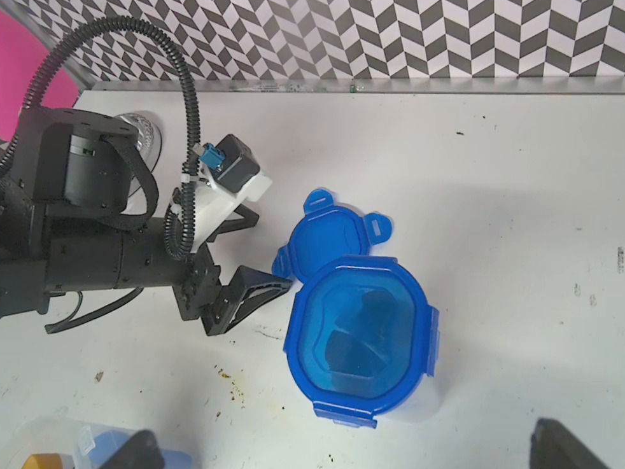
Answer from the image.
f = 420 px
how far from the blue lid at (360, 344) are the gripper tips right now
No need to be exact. 15 cm
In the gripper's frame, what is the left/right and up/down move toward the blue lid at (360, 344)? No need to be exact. right by 2 cm, down by 8 cm
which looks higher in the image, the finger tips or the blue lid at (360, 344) the blue lid at (360, 344)
